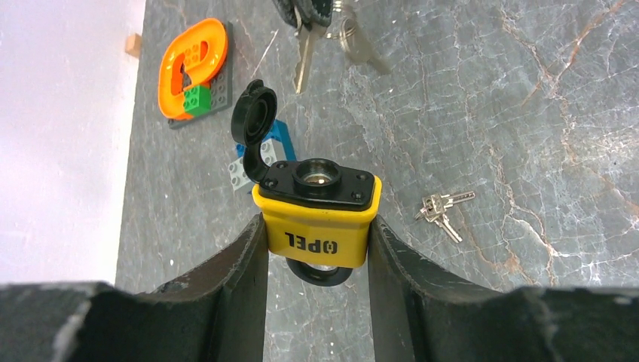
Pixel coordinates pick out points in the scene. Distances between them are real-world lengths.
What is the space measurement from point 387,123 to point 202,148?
0.892 feet

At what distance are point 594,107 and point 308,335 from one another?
0.304m

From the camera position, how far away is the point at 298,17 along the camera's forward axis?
10.8cm

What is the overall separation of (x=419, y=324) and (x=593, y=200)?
22.4 centimetres

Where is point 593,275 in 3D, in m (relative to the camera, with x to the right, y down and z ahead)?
(0.178, 0.062, 0.214)

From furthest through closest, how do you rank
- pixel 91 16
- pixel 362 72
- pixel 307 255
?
1. pixel 91 16
2. pixel 362 72
3. pixel 307 255

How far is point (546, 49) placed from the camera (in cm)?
24.7

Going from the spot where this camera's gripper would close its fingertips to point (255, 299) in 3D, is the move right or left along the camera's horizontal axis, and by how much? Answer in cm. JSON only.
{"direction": "left", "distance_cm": 2.0}

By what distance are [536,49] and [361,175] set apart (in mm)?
218

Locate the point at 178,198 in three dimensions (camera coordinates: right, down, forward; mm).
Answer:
(-208, 24, 464)

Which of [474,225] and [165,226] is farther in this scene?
[165,226]

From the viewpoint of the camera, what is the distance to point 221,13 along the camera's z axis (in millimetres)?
480

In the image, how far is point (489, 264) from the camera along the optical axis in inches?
9.72

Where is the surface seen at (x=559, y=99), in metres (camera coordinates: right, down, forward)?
(0.173, -0.061, 0.238)

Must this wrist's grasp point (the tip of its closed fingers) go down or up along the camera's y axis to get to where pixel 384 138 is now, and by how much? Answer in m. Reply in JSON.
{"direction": "up", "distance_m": 0.060}

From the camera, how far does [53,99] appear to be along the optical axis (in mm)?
509

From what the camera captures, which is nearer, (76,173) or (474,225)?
(474,225)

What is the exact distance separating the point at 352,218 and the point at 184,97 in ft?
1.334

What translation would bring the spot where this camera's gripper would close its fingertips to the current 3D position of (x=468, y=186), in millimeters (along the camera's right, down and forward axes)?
(118, -15, 114)

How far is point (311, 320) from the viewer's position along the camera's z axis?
1.055 ft

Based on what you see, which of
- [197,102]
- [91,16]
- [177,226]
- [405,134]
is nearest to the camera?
[405,134]

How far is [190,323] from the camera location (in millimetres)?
54

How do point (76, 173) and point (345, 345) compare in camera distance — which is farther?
point (76, 173)

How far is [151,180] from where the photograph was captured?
1.678 feet

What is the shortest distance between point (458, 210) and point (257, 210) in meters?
0.221

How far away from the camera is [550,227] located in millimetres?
230

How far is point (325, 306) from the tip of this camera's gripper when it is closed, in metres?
0.195
